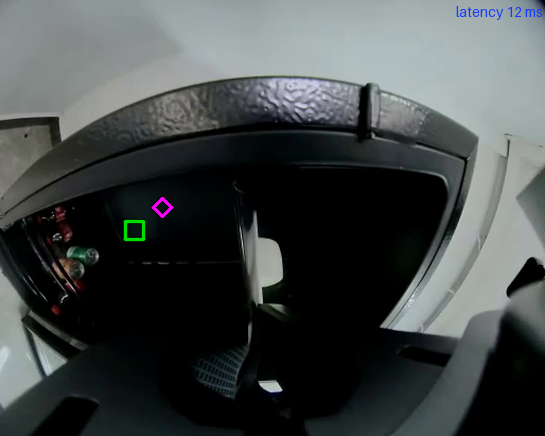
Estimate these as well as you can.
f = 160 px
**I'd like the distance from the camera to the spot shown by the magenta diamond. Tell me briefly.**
Maybe 359 millimetres.

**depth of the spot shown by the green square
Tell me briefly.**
Roughly 374 millimetres from the viewpoint.

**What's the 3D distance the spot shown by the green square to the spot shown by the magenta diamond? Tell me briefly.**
~137 millimetres

